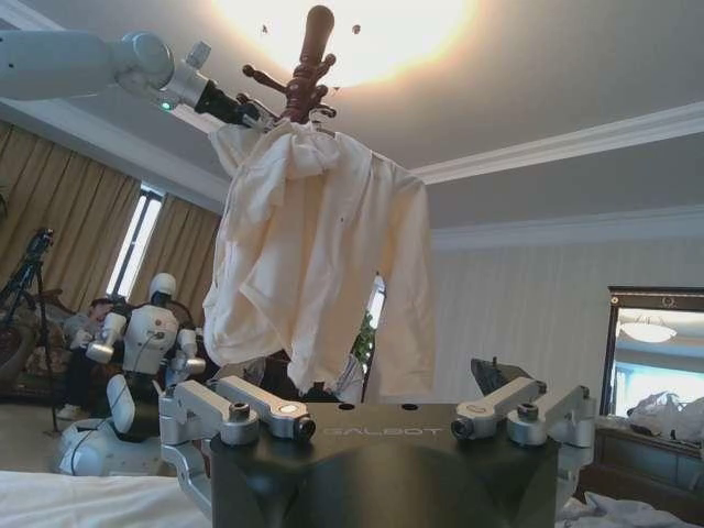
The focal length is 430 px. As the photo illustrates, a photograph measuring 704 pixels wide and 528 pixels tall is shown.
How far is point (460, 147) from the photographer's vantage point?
10.267 feet

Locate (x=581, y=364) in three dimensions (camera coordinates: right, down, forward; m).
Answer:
(1.706, 0.705, 3.114)

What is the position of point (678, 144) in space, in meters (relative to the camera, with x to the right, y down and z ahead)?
(1.820, -0.678, 2.344)

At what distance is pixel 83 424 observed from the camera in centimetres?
227.4

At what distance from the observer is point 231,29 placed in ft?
8.20

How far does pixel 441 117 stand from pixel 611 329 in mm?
1892

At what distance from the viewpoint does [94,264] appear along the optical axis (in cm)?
441.1

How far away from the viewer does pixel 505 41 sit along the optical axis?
2.12m

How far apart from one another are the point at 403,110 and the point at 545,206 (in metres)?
1.41

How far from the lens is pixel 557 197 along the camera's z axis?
3213 mm

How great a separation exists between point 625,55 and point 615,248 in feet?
5.25

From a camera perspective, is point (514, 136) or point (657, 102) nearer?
point (657, 102)

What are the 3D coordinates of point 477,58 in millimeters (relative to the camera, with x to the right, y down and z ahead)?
(697, -1111, 2273)

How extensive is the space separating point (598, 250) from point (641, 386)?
1037 mm

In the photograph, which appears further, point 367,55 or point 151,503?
point 367,55

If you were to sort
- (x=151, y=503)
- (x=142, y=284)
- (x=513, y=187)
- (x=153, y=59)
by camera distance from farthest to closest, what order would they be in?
(x=142, y=284) > (x=513, y=187) > (x=153, y=59) > (x=151, y=503)

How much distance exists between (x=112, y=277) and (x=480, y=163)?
380.8 cm

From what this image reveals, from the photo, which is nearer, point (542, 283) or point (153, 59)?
point (153, 59)

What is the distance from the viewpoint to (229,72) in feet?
9.51

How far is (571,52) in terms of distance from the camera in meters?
2.09

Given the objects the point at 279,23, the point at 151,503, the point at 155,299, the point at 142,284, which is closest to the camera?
the point at 151,503

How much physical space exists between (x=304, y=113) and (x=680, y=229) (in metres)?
3.03

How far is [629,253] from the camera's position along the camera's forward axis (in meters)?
3.12
